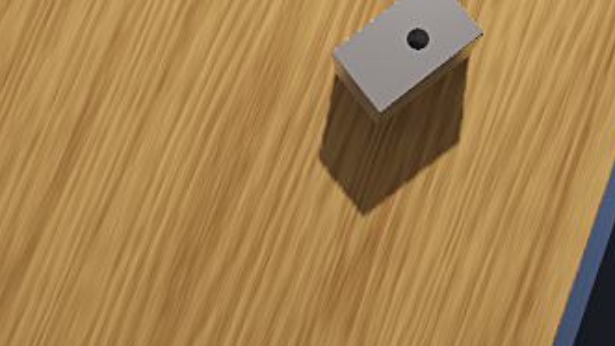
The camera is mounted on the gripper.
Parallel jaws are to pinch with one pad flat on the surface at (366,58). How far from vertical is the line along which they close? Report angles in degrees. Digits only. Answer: 0
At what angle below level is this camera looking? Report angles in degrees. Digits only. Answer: 82
